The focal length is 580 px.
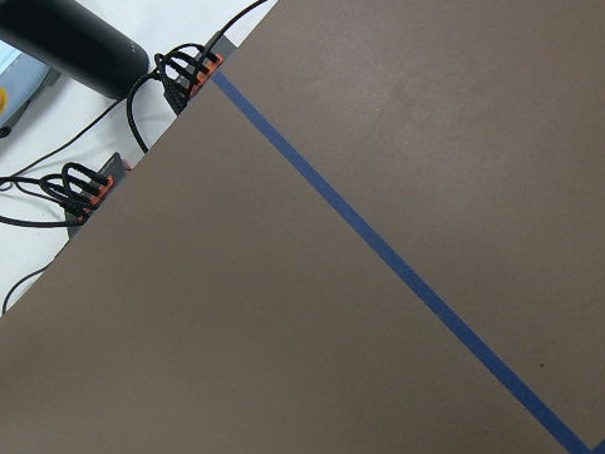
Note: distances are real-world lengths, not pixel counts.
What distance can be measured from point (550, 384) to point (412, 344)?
8.9cm

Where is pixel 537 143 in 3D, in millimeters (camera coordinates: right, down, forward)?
(158, -56, 378)

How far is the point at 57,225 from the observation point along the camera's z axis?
1.827 feet

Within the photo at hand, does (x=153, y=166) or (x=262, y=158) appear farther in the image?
(x=153, y=166)

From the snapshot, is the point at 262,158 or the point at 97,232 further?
the point at 97,232

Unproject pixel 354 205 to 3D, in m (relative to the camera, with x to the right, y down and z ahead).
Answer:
(0.038, -0.016, 0.424)

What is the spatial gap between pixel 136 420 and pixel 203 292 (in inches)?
4.46

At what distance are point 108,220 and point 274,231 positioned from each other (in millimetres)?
162

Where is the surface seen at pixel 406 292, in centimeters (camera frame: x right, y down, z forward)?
(7.1, 4.5, 39.7)

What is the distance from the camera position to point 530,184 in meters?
0.38

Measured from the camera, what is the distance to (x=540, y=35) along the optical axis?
1.278ft

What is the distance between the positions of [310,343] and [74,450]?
0.22 m

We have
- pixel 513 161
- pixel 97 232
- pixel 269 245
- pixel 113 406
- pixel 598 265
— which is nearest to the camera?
pixel 598 265

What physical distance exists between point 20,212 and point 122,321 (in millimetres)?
306

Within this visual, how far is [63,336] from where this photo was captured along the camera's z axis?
51.2 cm

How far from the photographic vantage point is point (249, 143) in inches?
18.53

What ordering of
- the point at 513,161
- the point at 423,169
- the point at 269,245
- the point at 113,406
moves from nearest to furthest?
the point at 513,161 → the point at 423,169 → the point at 269,245 → the point at 113,406

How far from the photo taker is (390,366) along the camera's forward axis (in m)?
0.39

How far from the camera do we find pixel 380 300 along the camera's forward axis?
0.40m

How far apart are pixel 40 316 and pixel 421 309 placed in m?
0.34

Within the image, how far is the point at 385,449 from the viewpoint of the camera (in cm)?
38.4

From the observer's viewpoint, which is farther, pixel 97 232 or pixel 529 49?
pixel 97 232

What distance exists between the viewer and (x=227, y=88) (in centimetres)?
48.9
